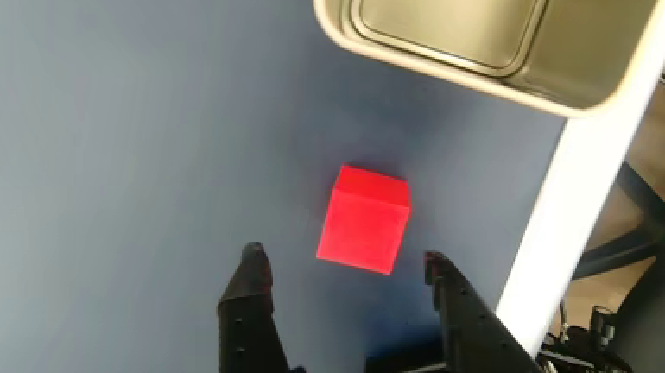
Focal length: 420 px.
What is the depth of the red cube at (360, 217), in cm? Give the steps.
True span: about 3.2 cm
Edge pixels: (328, 210), (405, 229)
Apparent span = sqrt((405 - 328)^2 + (229 - 210)^2) = 79 px
Depth = focal length * true span / apparent span = 420 * 3.2 / 79 = 17.0 cm
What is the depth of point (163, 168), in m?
0.199
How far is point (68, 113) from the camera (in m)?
0.192
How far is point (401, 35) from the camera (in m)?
0.186
